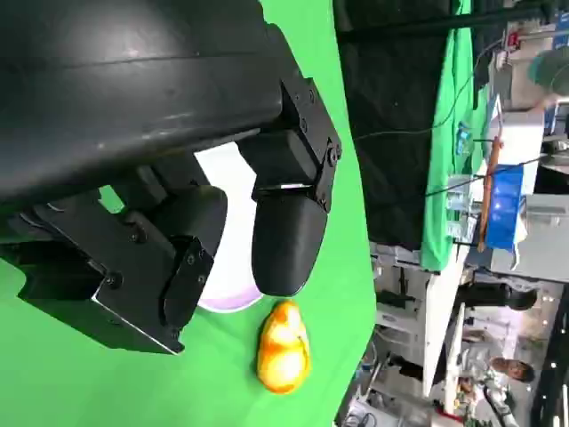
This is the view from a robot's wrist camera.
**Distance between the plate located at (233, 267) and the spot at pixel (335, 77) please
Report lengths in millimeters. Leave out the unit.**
321

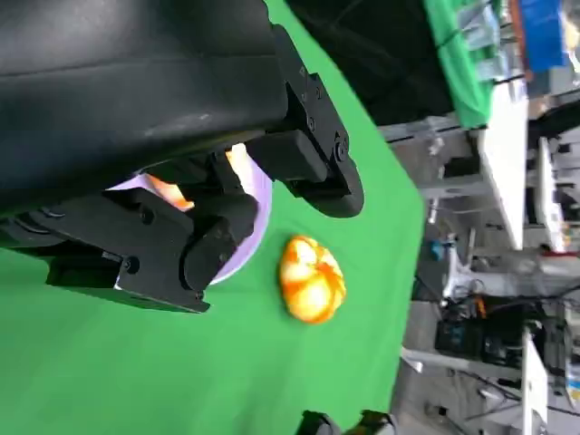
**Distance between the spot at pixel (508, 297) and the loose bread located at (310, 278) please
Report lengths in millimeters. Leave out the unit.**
2787

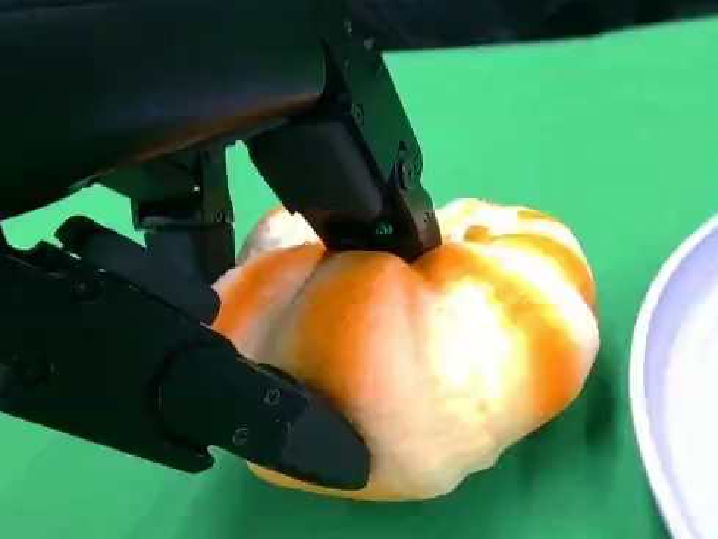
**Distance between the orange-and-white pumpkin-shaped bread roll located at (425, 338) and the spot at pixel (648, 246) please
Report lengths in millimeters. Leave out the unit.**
130

